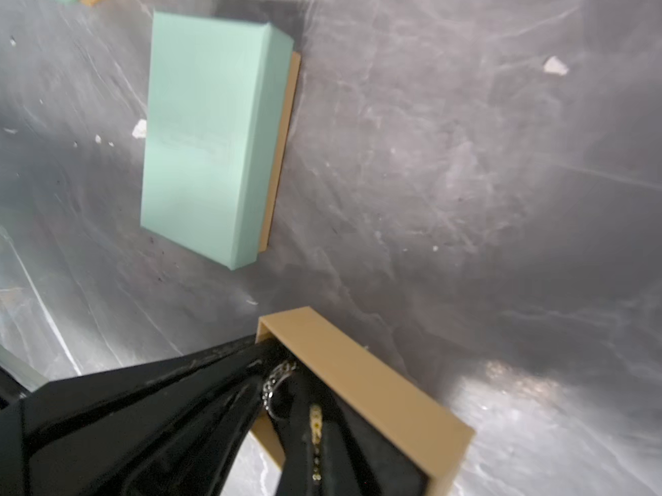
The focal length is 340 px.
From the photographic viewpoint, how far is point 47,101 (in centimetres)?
19.5

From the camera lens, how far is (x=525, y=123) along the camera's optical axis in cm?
11.0

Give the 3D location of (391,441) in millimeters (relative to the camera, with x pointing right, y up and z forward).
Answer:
(16, -47, 91)

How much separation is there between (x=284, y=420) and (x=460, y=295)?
8.2cm

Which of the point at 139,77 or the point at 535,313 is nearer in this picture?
the point at 535,313

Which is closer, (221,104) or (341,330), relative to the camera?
(221,104)

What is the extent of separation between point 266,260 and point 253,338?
0.03m

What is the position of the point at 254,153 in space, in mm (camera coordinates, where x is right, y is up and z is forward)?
(-27, 31, 119)

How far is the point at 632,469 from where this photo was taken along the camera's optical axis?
11.6 cm

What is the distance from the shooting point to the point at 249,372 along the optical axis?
125mm

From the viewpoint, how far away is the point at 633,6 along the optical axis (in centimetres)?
9.7

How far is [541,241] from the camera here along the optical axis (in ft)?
0.37

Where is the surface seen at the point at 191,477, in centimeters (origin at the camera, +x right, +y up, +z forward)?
(-4.8, -7.4, 11.3)

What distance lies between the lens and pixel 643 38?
0.10 metres

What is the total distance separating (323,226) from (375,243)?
22 mm

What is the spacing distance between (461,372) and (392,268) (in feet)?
0.14

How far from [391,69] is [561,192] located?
0.07 metres

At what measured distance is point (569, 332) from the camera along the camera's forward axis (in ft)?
0.38

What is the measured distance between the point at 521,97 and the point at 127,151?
0.18 m

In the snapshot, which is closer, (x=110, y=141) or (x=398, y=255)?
(x=398, y=255)

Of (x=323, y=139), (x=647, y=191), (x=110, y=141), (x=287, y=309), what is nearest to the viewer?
(x=647, y=191)

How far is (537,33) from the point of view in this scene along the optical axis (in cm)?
10.5

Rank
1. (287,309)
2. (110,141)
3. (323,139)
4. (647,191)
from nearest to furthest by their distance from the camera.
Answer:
1. (647,191)
2. (323,139)
3. (287,309)
4. (110,141)
